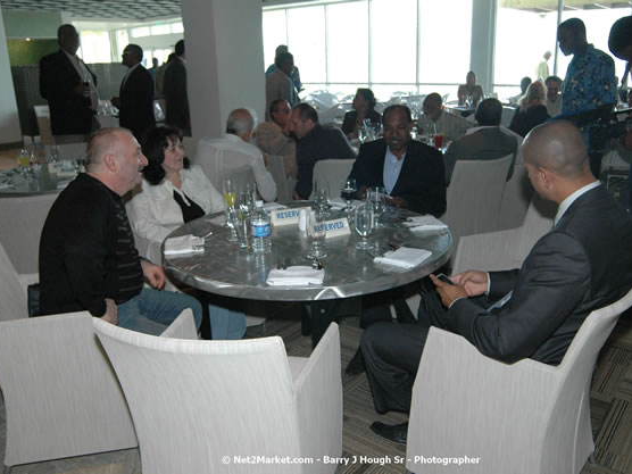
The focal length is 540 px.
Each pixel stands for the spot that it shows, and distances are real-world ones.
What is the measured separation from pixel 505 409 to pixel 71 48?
19.7 feet

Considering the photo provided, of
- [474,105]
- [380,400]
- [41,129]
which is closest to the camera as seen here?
[380,400]

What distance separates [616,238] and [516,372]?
0.51m

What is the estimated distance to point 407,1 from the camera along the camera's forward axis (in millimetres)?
13350

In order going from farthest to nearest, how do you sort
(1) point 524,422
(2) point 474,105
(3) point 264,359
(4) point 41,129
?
(4) point 41,129
(2) point 474,105
(1) point 524,422
(3) point 264,359

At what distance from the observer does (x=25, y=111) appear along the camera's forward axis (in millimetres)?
12891

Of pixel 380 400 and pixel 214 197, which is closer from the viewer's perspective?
pixel 380 400

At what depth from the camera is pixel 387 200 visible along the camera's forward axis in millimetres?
3349

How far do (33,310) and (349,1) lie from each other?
1387cm

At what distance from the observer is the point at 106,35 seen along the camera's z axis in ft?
84.6

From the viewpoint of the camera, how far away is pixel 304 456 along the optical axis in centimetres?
153

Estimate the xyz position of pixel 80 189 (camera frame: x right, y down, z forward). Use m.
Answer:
(-0.96, -0.19, 2.20)

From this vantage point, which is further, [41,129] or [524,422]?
[41,129]

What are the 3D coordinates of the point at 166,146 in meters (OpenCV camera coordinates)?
(-0.88, -0.54, 3.18)

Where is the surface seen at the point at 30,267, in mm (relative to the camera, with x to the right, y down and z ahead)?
(-1875, 201, 3569)

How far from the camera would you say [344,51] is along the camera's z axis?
15.1 meters

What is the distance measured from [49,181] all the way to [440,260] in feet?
9.97

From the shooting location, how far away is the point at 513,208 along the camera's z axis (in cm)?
451

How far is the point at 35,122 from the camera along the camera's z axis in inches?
507

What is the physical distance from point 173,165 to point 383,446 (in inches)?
77.5

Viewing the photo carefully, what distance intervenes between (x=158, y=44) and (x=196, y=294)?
2264cm

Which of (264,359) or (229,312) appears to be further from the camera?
(229,312)

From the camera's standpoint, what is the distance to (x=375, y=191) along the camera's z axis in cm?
290
